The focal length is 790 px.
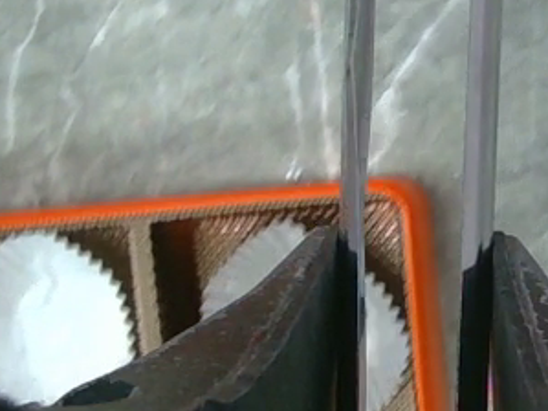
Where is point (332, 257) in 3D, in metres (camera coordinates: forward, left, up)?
(0.126, -0.010, -0.008)

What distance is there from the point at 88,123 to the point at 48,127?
0.061 feet

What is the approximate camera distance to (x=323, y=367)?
0.112 m

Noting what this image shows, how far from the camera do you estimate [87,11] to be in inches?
14.71

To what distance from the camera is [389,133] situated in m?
0.341

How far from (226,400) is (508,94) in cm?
28.0

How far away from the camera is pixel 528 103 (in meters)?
0.324

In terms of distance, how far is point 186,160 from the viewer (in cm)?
36.6

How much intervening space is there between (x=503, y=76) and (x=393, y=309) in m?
0.109

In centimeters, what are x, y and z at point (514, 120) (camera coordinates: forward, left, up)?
(32.6, -10.3, 3.6)

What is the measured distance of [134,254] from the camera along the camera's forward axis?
326mm

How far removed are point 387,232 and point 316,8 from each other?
10.4cm

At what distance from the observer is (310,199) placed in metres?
0.296

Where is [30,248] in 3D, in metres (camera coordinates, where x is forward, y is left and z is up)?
(0.356, 0.096, -0.017)

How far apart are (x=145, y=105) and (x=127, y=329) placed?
9.8 cm

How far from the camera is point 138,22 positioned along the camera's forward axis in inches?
14.48

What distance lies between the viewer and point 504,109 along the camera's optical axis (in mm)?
327
